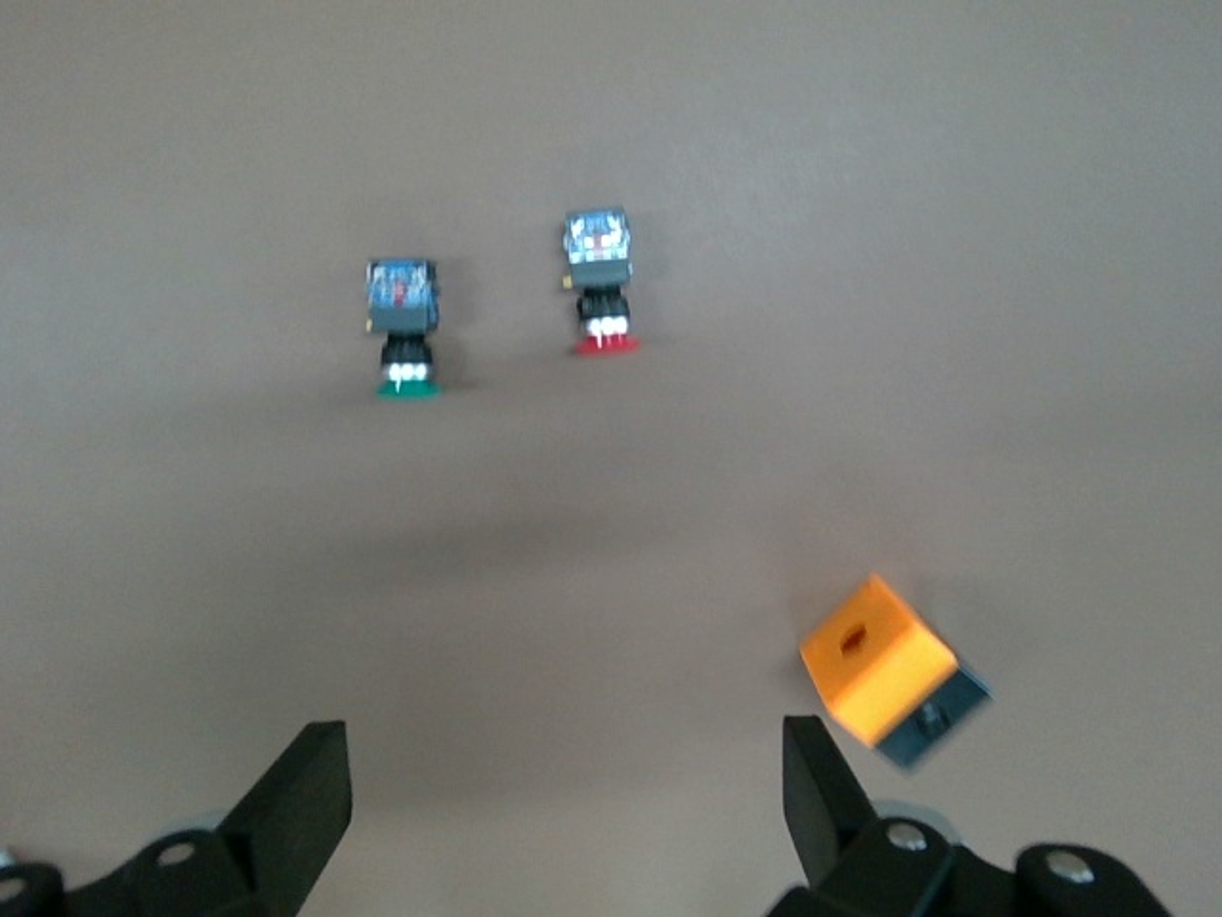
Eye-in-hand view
- A horizontal line sweeps down the photo from the top edge. Which of the green button @ (405,325) or the orange block @ (881,663) does it touch first?
- The green button.
- Suppose the green button @ (405,325) was accidentally set down in the red button @ (606,289)'s spot. To return it, should it go left or right in this view?
- Left.
- Imagine wiping the image blank with a sideways stroke beginning at the right border. Does the orange block @ (881,663) vanish ahead of the centre point?
- Yes.
- If this photo were rotated 90 degrees counterclockwise, would the orange block @ (881,663) end up above or below the green button @ (405,325)?
- Above.
